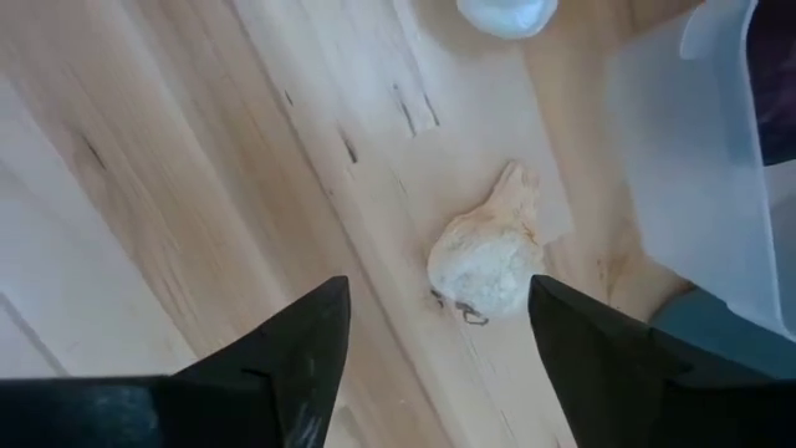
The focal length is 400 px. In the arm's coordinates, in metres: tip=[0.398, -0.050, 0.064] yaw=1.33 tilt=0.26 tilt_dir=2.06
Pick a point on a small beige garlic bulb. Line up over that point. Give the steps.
Small beige garlic bulb: pixel (485, 264)
Where the gripper would land: (399, 242)
Error right in the picture ≈ 0.024 m
Error up in the picture ≈ -0.001 m
Picture right, in the arm's axes = (cos(yaw), sin(yaw)) = (cos(1.33), sin(1.33)) = (0.238, 0.971)
Picture up, in the arm's axes = (-sin(yaw), cos(yaw)) = (-0.971, 0.238)
Move = error right × picture right + error up × picture up = 0.024 × (0.238, 0.971) + (-0.001) × (-0.971, 0.238) = (0.007, 0.023) m
New position = tip + move = (0.398, -0.050) + (0.007, 0.023) = (0.405, -0.027) m
Length of the move = √(0.007² + 0.023²) = 0.024 m
Lined up already (within 0.02 m)? 0.024 ≥ 0.02, so no
